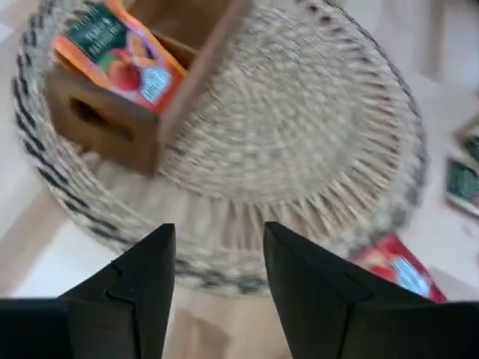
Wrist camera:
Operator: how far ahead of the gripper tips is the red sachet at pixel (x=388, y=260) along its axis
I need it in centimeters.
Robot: 10.9 cm
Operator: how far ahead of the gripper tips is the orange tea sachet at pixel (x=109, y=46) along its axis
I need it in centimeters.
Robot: 12.1 cm
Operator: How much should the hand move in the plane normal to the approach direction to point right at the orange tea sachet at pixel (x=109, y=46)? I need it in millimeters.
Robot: left: 62 mm and up: 67 mm
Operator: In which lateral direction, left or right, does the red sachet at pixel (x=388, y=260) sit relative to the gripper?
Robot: right
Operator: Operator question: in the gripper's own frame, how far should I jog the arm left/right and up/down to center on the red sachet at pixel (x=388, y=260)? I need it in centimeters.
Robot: right: 13.6 cm and down: 8.1 cm
